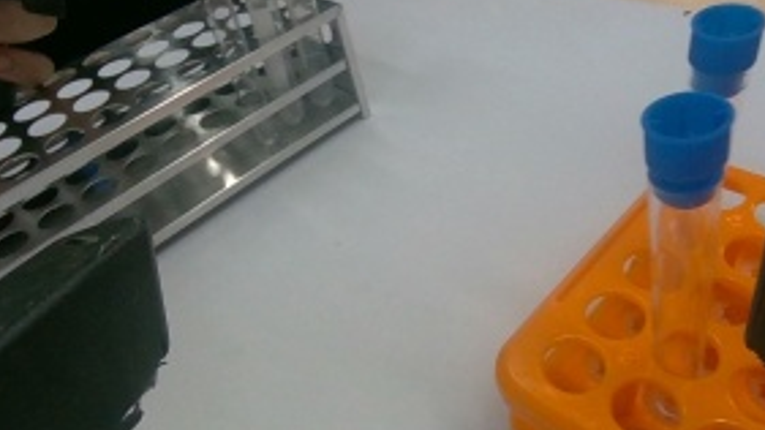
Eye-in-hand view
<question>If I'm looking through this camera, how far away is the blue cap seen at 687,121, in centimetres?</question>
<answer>I'd estimate 11.6 centimetres.</answer>
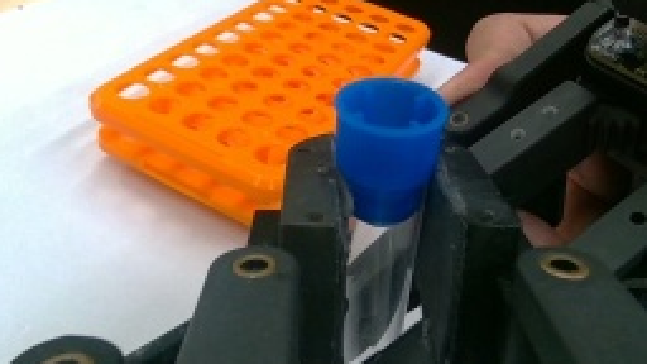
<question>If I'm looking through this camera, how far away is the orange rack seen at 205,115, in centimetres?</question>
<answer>I'd estimate 29.4 centimetres.</answer>
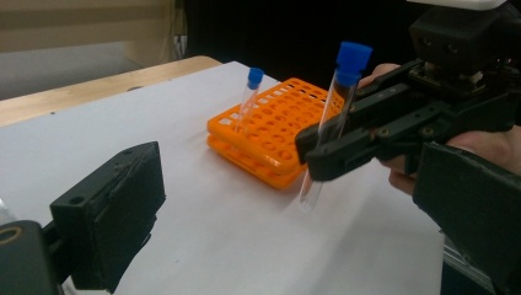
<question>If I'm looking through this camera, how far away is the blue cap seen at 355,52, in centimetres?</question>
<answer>I'd estimate 13.4 centimetres.</answer>
